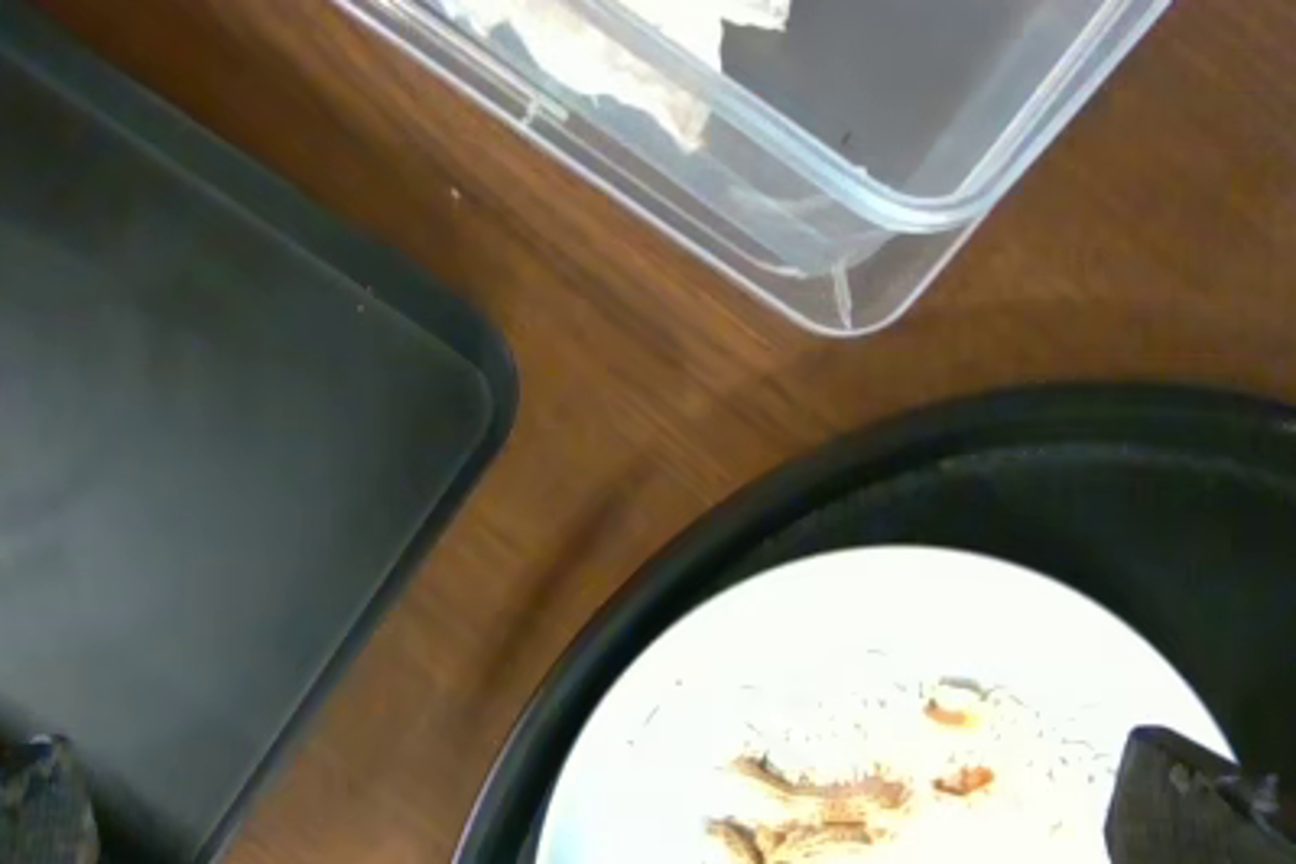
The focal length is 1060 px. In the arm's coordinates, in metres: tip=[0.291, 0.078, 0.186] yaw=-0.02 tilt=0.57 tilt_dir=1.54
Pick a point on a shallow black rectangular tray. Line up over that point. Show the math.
Shallow black rectangular tray: pixel (40, 427)
Spot straight below the gripper: (598, 624)
Offset right in the picture ≈ -0.156 m
Offset up in the picture ≈ 0.051 m
Picture right, in the arm's axes = (cos(yaw), sin(yaw)) = (cos(-0.02), sin(-0.02)) = (1.000, -0.020)
Picture up, in the arm's axes = (-sin(yaw), cos(yaw)) = (0.020, 1.000)
Move = offset right × picture right + offset up × picture up = -0.156 × (1.000, -0.020) + 0.051 × (0.020, 1.000) = (-0.155, 0.054) m
Target = tip + move = (0.291, 0.078) + (-0.155, 0.054) = (0.136, 0.132) m
Distance to move = √((-0.155)² + 0.054²) = 0.164 m
Lined up already (within 0.02 m)? 0.164 ≥ 0.02, so no
